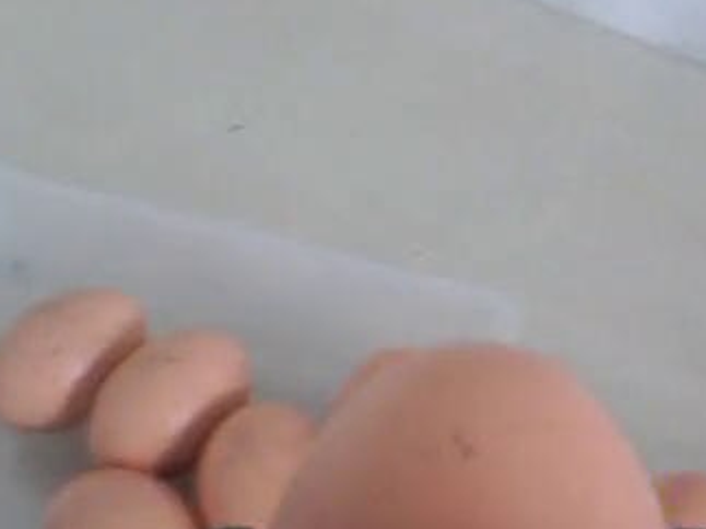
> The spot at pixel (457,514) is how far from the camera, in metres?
0.09 metres.
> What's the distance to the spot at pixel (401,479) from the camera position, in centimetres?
10 centimetres.
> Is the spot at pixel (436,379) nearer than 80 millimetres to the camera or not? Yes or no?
No.
